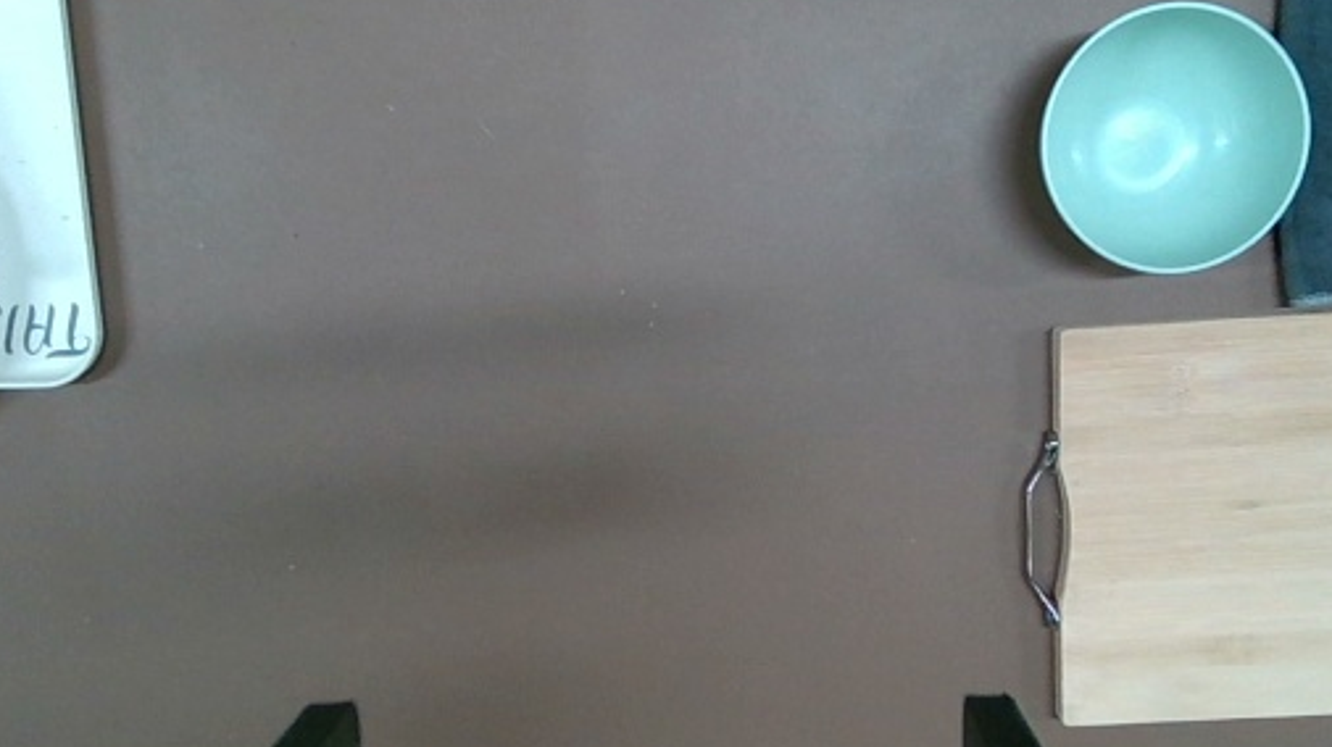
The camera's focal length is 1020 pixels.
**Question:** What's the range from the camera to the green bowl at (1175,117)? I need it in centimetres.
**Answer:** Approximately 54.0cm.

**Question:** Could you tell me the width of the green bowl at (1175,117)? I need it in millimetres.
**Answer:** That'd be about 129mm.

